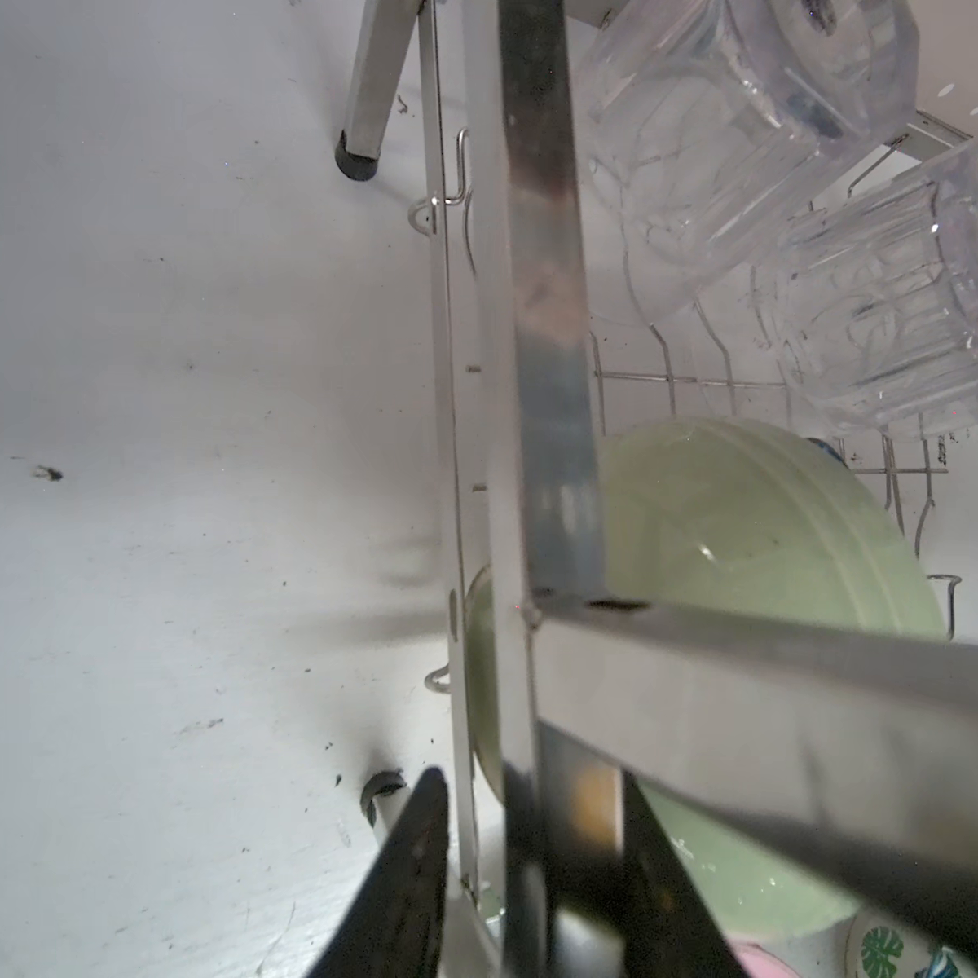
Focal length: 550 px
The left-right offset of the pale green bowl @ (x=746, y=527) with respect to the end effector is 1.7 inches right.
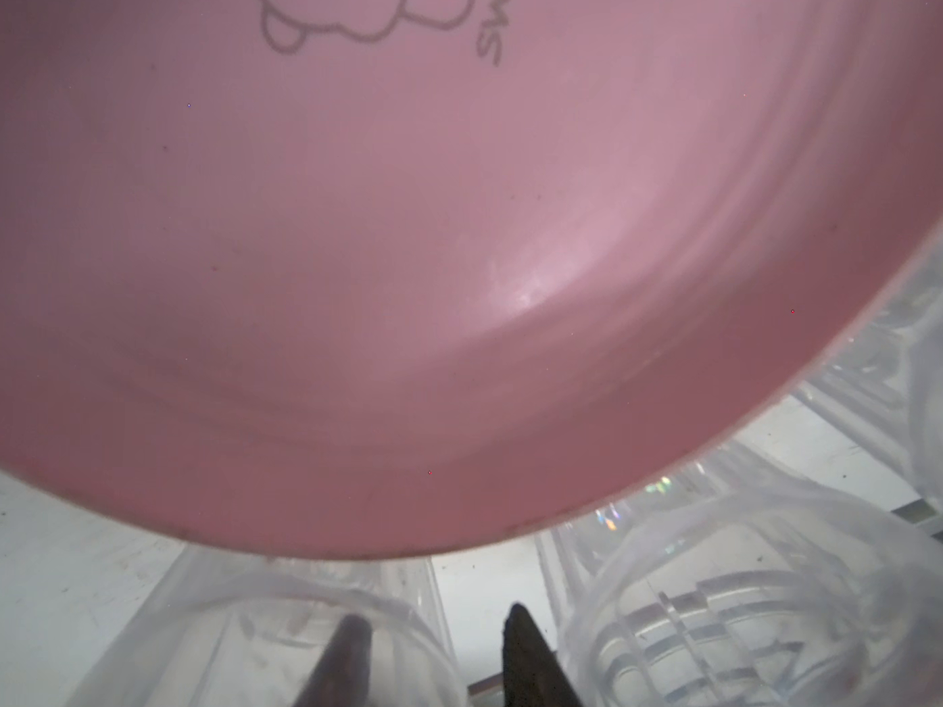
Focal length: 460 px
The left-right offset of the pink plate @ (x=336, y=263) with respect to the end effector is 0.7 inches left.
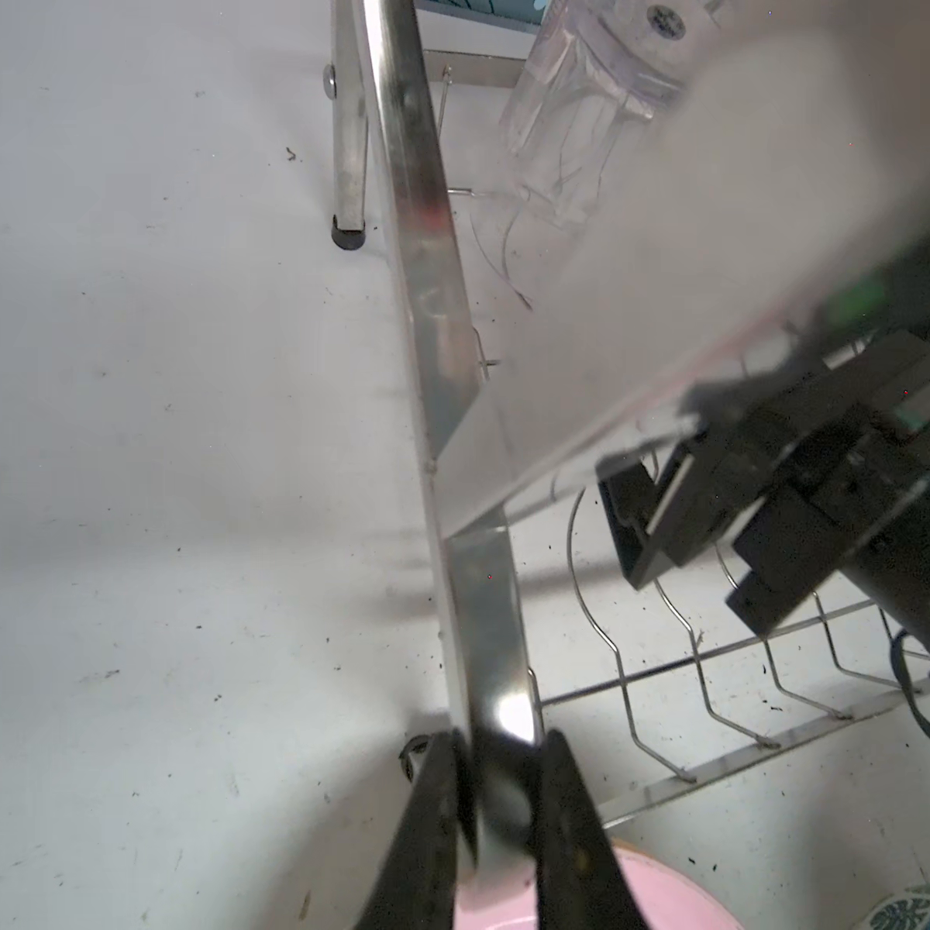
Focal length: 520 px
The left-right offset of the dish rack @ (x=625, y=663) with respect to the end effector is 2.5 inches right.
